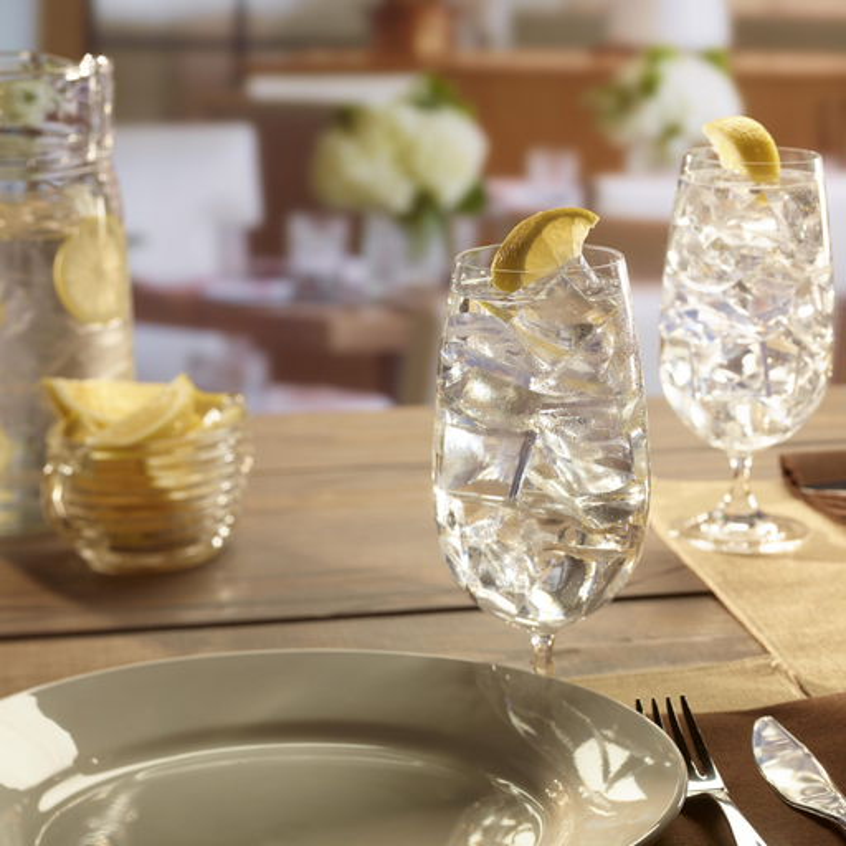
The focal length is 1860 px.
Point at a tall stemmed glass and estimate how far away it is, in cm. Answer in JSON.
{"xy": [542, 442], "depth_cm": 68.9}
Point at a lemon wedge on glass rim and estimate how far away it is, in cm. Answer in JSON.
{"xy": [541, 247], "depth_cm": 68.1}
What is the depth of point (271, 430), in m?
1.19
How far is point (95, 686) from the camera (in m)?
0.71
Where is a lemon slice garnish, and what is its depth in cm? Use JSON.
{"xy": [98, 397], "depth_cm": 92.3}
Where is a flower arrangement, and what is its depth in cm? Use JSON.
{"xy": [403, 157], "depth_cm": 265.8}
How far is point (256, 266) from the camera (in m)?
3.32
